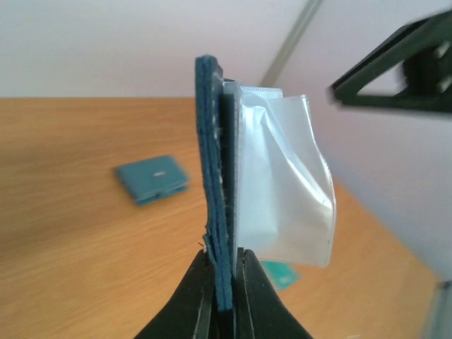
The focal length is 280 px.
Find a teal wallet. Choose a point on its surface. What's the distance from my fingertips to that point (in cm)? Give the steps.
Where the fingertips would meet: pixel (225, 265), depth ≈ 9.5 cm
Teal wallet: pixel (152, 179), depth ≈ 44.1 cm
Ahead = object depth − fingertip depth = 44.1 − 9.5 = 34.6 cm
Right of the fingertips ≈ -11.5 cm
Down from the fingertips ≈ -1.5 cm
Distance = √(ahead² + right² + down²) = √(34.6² + (-11.5)² + (-1.5)²) = 36.5 cm
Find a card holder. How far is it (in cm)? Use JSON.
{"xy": [214, 162], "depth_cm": 6.9}
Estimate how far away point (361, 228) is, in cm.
63.9
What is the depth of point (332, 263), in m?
0.510
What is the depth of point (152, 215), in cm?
41.9
